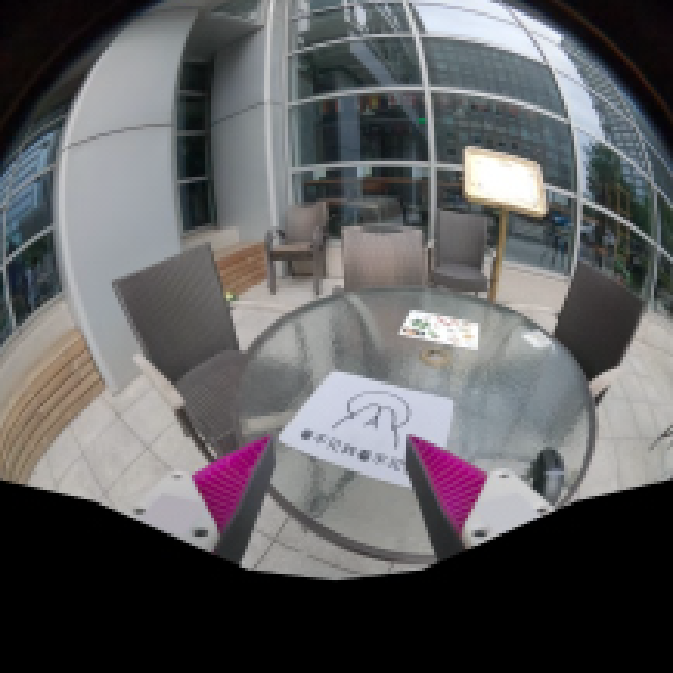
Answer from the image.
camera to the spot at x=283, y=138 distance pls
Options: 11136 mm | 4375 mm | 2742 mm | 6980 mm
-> 2742 mm
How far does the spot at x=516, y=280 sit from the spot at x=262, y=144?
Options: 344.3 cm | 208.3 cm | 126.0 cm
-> 344.3 cm
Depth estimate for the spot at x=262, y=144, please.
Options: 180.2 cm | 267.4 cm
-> 267.4 cm
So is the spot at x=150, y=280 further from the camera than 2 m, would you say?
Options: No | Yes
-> No
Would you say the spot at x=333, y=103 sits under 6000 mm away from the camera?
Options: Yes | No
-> Yes
